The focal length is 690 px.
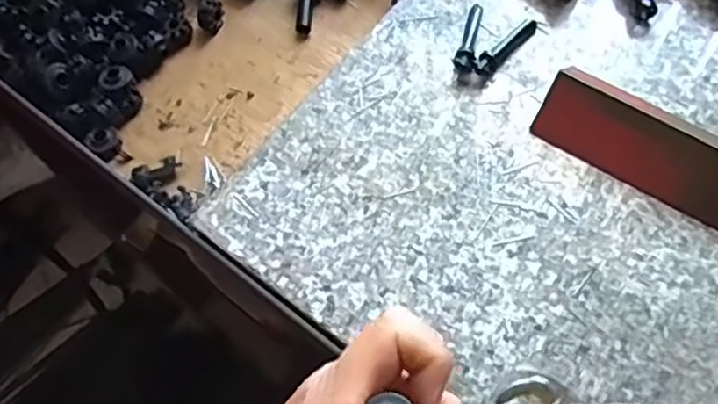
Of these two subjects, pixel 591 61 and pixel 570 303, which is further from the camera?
pixel 591 61

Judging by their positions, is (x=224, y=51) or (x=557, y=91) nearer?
(x=557, y=91)

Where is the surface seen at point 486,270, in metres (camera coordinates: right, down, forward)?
(0.064, 0.034, 0.339)

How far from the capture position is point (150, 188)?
1.305 ft

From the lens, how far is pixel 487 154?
367 mm

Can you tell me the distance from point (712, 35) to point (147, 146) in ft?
1.102

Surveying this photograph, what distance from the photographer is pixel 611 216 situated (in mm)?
346

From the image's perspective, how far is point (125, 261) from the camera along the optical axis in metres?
1.238

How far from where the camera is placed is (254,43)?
44.8cm

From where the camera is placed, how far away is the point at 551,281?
1.094ft

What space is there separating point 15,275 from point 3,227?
11.3cm

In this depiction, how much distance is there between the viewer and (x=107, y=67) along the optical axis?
42.0 centimetres

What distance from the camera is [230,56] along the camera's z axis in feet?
1.458

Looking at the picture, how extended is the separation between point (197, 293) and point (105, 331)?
0.175 m

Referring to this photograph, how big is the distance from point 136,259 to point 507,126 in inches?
38.73

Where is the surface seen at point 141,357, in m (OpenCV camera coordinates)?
(-0.360, 0.259, 1.166)

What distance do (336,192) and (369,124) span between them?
0.046 meters

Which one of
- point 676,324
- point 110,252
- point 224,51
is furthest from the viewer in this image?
point 110,252

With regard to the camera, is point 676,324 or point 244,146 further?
point 244,146

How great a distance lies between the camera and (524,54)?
1.291ft

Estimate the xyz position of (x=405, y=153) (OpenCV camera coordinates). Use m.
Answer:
(0.026, -0.026, 0.372)

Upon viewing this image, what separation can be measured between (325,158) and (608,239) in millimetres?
153

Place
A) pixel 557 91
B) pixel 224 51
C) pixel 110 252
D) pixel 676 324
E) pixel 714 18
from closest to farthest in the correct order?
1. pixel 676 324
2. pixel 557 91
3. pixel 714 18
4. pixel 224 51
5. pixel 110 252
